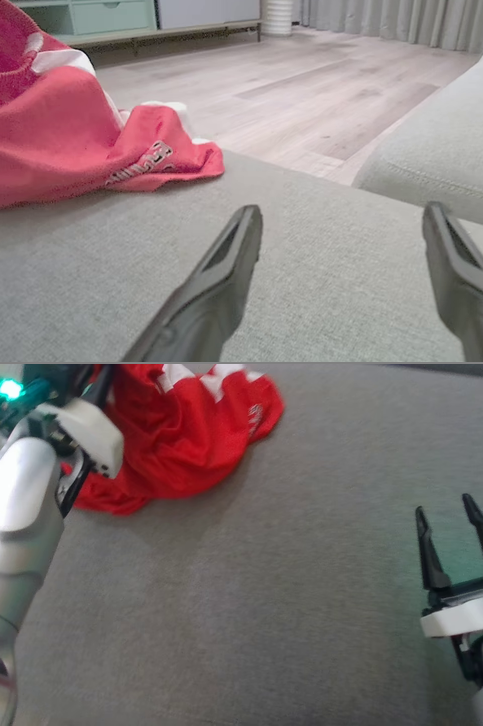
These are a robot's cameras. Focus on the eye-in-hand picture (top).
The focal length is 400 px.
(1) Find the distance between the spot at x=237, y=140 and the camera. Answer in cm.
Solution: 140 cm
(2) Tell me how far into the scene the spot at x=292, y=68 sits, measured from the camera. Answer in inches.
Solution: 92 in
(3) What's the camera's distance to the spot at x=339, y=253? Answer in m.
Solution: 0.25 m
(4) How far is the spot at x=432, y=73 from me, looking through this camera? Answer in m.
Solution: 2.30 m
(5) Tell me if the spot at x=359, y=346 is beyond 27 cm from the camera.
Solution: no
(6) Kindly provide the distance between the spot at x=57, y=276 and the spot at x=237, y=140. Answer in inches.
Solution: 46 in
